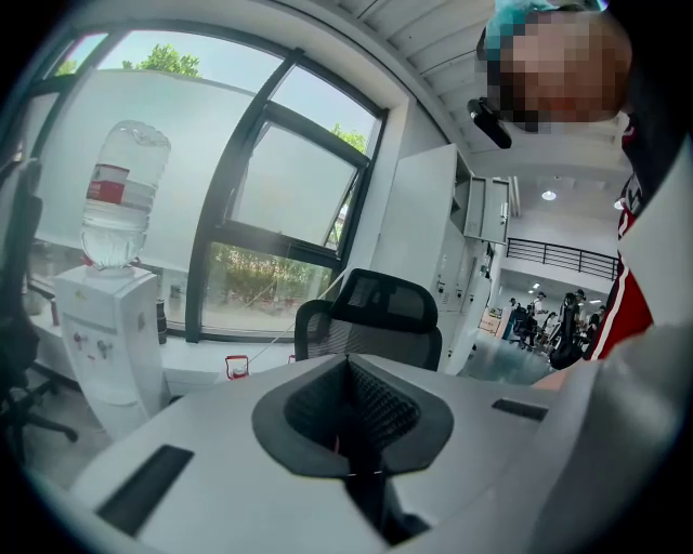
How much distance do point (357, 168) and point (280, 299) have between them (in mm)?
1247

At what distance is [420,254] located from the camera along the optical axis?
78.4cm

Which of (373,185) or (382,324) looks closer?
(382,324)

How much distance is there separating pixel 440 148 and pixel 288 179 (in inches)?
40.86

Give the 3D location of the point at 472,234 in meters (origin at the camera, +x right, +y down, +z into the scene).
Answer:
(0.752, -0.241, 0.840)

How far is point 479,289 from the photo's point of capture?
1.311 meters

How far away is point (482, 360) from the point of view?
7.121 ft

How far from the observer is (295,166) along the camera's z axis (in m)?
1.057

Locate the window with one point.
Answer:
(250, 215)

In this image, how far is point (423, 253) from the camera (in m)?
0.772

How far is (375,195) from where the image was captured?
1166mm

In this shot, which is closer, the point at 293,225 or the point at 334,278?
the point at 293,225

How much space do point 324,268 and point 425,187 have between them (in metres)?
0.934

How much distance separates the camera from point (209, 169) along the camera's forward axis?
710 mm

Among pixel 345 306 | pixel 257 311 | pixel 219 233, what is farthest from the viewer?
pixel 257 311

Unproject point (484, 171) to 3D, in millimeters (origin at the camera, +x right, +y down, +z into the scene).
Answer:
(1813, -1369, 1593)

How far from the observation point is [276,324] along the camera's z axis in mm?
1209

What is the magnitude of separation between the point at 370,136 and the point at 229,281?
1736 mm
